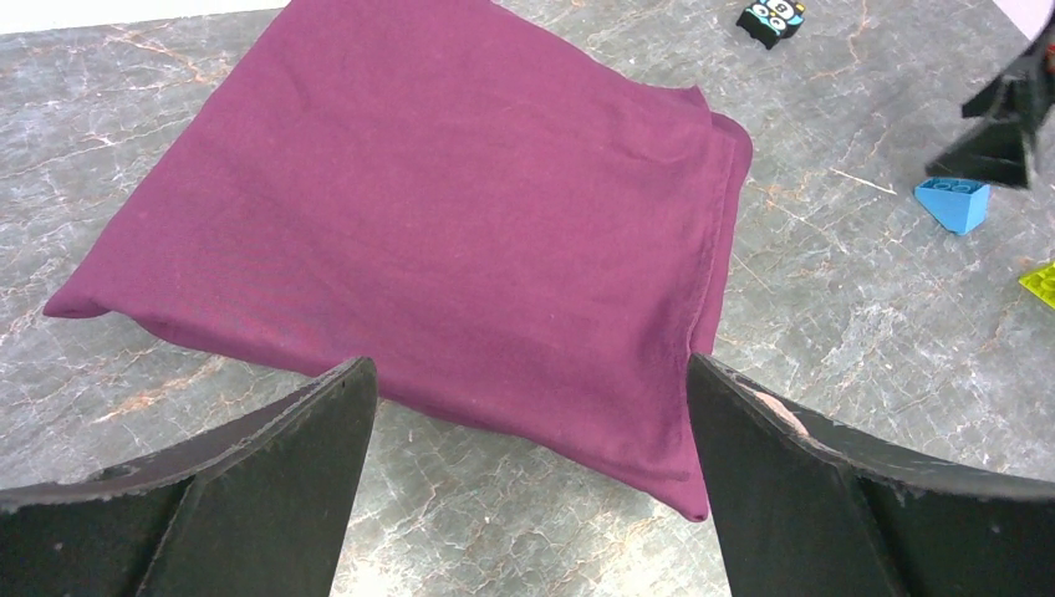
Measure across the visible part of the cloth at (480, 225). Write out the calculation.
Physical size ≈ 35.1 cm
Edge pixels: (186, 132), (720, 301)
Size in the image = √((720 − 186)² + (301 − 132)²) = 560 px
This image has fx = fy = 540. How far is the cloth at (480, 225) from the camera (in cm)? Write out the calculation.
Distance = focal length × physical size / size in the image = 540 × 35.1 / 560 = 33.8 cm
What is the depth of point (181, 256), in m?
0.28
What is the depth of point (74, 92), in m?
0.41
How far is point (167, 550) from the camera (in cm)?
6.4
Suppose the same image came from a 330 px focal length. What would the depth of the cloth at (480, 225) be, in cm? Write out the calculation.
Distance = focal length × physical size / size in the image = 330 × 35.1 / 560 = 20.7 cm
